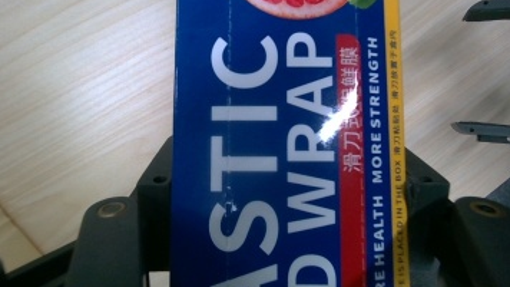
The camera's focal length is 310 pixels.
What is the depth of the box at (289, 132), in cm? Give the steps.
Actual size ≈ 5.4 cm
Endpoints: (174, 132), (403, 132)
Apparent size = 403 − 174 = 229 px
Distance from the camera = focal length × actual size ÷ apparent size = 310 × 5.4 ÷ 229 = 7.3 cm
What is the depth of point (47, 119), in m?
0.232
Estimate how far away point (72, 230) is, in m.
0.245
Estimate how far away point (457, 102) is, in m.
0.325
